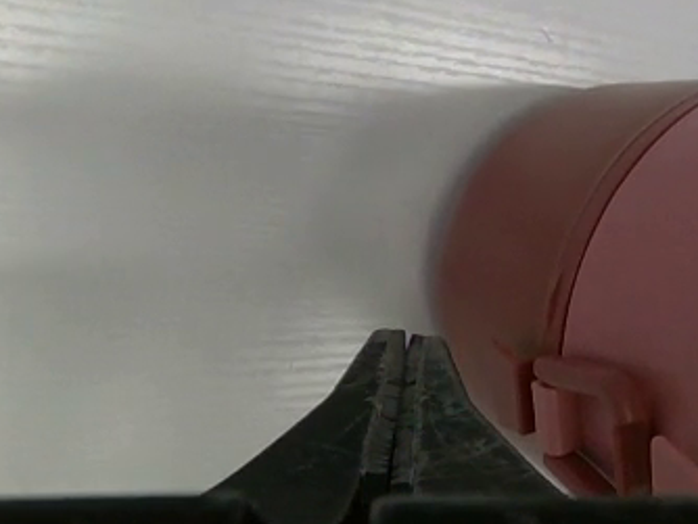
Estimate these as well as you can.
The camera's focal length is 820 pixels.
Report the depth value at the spot at (82, 180). Use centimetres.
Answer: Approximately 25.1 centimetres
how far away is the spot at (596, 447) from the camera in this shot
Use centimetres.
Answer: Approximately 17.1 centimetres
Is the distance from the camera to the spot at (550, 264) smaller than the distance from the camera to the spot at (253, 3)?
Answer: Yes
Along the viewing direction, how far away is the spot at (487, 335), in centimetres?
Answer: Approximately 23.2 centimetres
depth from camera for the spot at (391, 249)
Use centimetres.
Answer: Approximately 28.5 centimetres
